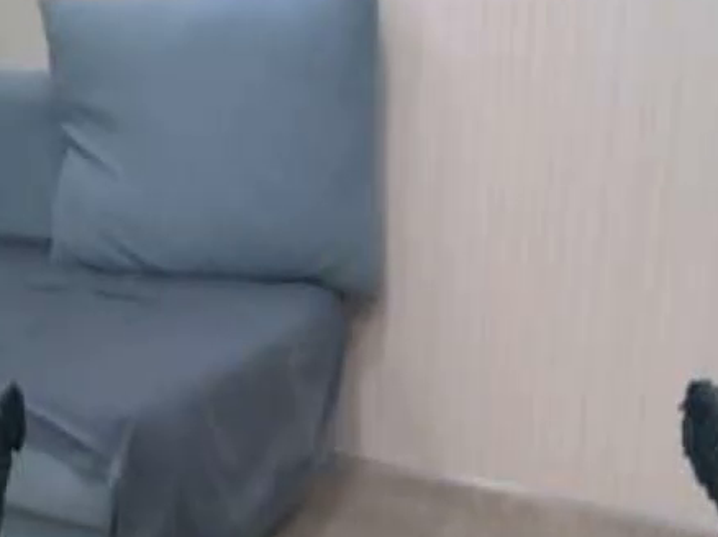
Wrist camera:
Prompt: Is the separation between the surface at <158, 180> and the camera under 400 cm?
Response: Yes.

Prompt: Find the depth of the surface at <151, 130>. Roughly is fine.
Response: 152 cm.

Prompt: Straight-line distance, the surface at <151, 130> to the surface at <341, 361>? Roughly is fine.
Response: 48 cm.

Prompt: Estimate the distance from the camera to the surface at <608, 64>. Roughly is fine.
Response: 145 cm.

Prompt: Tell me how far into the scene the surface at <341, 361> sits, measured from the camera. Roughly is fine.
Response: 153 cm.

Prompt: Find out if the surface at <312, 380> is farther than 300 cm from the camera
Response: No.

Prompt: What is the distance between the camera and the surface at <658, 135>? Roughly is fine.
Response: 144 cm.

